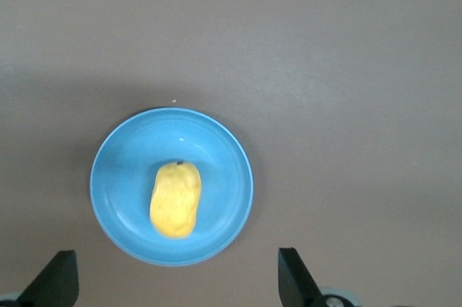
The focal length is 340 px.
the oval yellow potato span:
0.09 metres
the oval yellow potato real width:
0.05 metres
